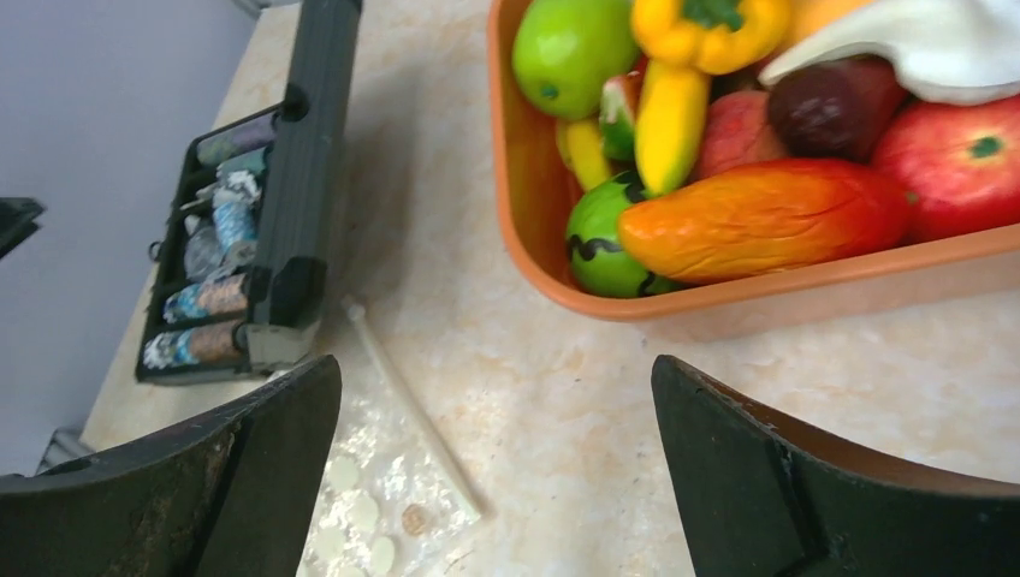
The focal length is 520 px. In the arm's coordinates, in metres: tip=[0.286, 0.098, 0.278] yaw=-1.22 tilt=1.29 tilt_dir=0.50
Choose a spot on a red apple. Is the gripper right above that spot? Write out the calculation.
Red apple: at (947, 150)
Where the gripper would land: (668, 446)
Gap right in the picture ~ 0.150 m
Gap up in the picture ~ 0.093 m
Picture right, in the arm's axes = (cos(yaw), sin(yaw)) = (cos(-1.22), sin(-1.22)) = (0.344, -0.939)
Picture up, in the arm's axes = (-sin(yaw), cos(yaw)) = (0.939, 0.344)
Move = gap right * picture right + gap up * picture up = 0.150 * (0.344, -0.939) + 0.093 * (0.939, 0.344) = (0.139, -0.109) m
Target = tip + move = (0.286, 0.098) + (0.139, -0.109) = (0.425, -0.011) m
Length of the move = sqrt(0.139**2 + (-0.109)**2) = 0.177 m
Lined up (within 0.02 m)? 0.177 >= 0.02, so no
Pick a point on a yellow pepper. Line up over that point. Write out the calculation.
Yellow pepper: at (713, 36)
Where the gripper would land: (668, 446)
Gap right in the picture ~ 0.074 m
Gap up in the picture ~ 0.164 m
Picture right, in the arm's axes = (cos(yaw), sin(yaw)) = (cos(-1.22), sin(-1.22)) = (0.344, -0.939)
Picture up, in the arm's axes = (-sin(yaw), cos(yaw)) = (0.939, 0.344)
Move = gap right * picture right + gap up * picture up = 0.074 * (0.344, -0.939) + 0.164 * (0.939, 0.344) = (0.179, -0.013) m
Target = tip + move = (0.286, 0.098) + (0.179, -0.013) = (0.465, 0.085) m
Length of the move = sqrt(0.179**2 + (-0.013)**2) = 0.179 m
Already lined up (within 0.02 m)? 0.179 >= 0.02, so no
